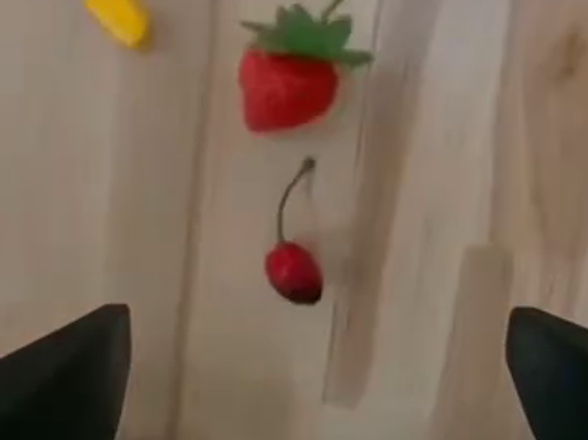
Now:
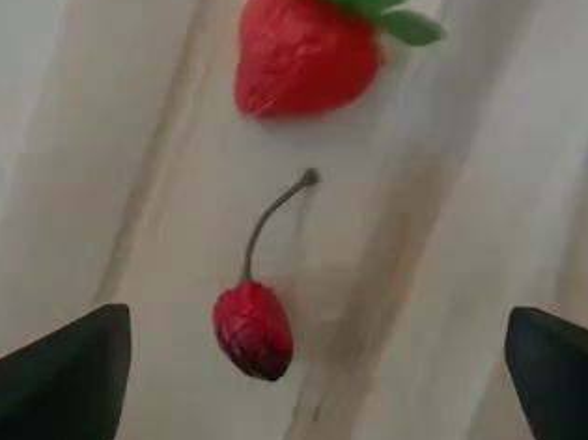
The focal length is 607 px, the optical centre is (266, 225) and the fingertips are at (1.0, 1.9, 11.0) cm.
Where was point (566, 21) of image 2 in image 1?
[463, 13]
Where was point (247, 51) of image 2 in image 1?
[247, 97]
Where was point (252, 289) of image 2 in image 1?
[286, 247]
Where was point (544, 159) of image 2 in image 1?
[466, 114]
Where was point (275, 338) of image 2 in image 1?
[308, 277]
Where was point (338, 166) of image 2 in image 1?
[326, 149]
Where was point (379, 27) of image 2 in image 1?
[332, 62]
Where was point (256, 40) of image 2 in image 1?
[252, 90]
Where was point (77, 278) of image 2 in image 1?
[167, 259]
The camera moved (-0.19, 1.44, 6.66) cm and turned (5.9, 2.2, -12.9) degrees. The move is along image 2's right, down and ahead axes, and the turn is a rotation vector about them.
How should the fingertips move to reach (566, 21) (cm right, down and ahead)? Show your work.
Same point in image 1: (463, 13)
Lens distortion: small
With the camera's turn undone = (463, 13) rotated by (-5.9, -2.2, 12.9) degrees = (467, 127)
Shift in y = 127 - 21 = 106 px
Pixels from centre = 127 - 225 = -98 px
Depth = (focal length · move down - pixels from centre · move ahead) / shift = (607 · 1.44 - (-98) · 6.66) / 106 = (874.08 - (-652.68)) / 106 = 1526.76 / 106 = 14.4 cm
Right of the camera = (x - centre x) · depth / focal length = (566 - 266) · 14.4 / 607 = 7.1 cm
Down from the camera = (y - centre y) · depth / focal length = (21 - 225) · 14.4 / 607 = -4.8 cm
Offset = (right, down, depth) - fingertips = (7.1, -4.8, 14.4) - (1.0, 1.9, 11.0) = (6.1, -6.7, 3.4) cm
If I closed now, would that point be between the fingertips? no
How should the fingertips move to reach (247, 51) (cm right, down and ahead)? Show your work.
Same point in image 1: (247, 97)
Lens distortion: small
With the camera's turn undone = (247, 97) rotated by (-5.9, -2.2, 12.9) degrees = (246, 157)
Shift in y = 157 - 51 = 106 px
Pixels from centre = 157 - 225 = -68 px
Depth = (focal length · move down - pixels from centre · move ahead) / shift = (607 · 1.44 - (-68) · 6.66) / 106 = (874.08 - (-452.88)) / 106 = 1326.96 / 106 = 12.5 cm
Right of the camera = (x - centre x) · depth / focal length = (247 - 266) · 12.5 / 607 = -0.4 cm
Down from the camera = (y - centre y) · depth / focal length = (51 - 225) · 12.5 / 607 = -3.6 cm
Offset = (right, down, depth) - fingertips = (-0.4, -3.6, 12.5) - (1.0, 1.9, 11.0) = (-1.4, -5.5, 1.5) cm
If I closed now, would that point be between the fingertips? no
